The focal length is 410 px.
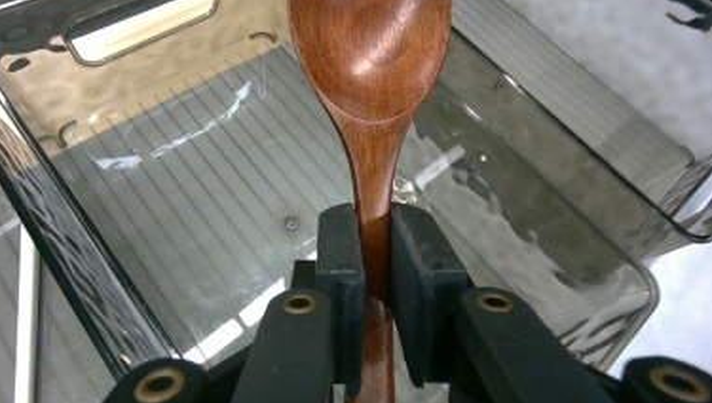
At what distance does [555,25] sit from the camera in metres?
0.323

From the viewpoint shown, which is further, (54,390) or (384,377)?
(54,390)

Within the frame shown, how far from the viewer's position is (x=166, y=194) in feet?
0.724

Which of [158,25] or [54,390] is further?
[158,25]

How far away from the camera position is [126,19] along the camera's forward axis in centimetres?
21.4

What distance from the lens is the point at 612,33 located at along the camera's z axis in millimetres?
297

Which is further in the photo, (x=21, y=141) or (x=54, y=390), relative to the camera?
(x=54, y=390)

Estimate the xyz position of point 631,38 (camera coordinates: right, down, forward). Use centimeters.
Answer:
(18.7, -11.1, 29.0)

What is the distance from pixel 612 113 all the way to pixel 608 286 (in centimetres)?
18.1

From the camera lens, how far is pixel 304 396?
0.166 ft

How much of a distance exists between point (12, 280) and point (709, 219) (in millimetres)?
323

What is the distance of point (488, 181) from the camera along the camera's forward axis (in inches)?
7.99

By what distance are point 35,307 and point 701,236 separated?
0.971 feet

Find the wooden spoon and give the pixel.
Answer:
[371, 46]

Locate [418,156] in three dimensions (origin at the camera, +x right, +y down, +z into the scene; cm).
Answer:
(3.5, -2.5, 23.8)

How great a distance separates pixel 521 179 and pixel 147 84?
21.7 centimetres

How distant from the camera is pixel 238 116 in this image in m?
0.251

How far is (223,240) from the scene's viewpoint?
21.5 centimetres
